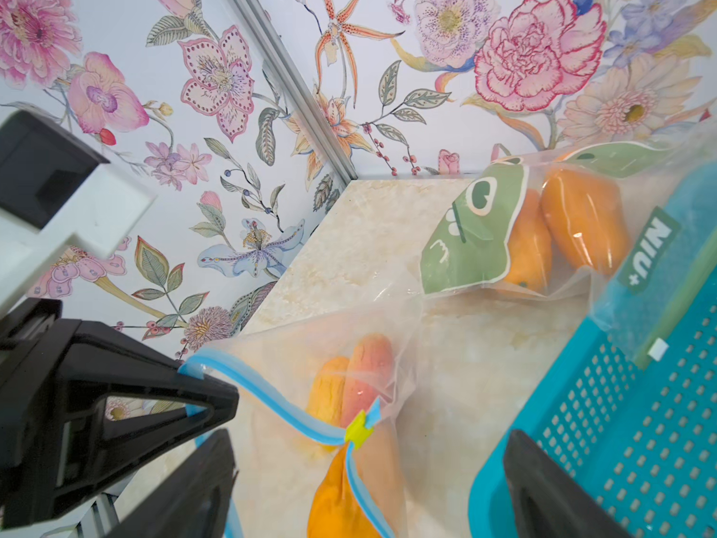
If this photo were printed as a transparency, would the smooth orange oval mango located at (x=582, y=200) appear on the right or left when viewed face-up? Answer: right
If the photo were rotated 360 degrees, which side would the smooth orange oval mango end up on, right or left? Answer: right
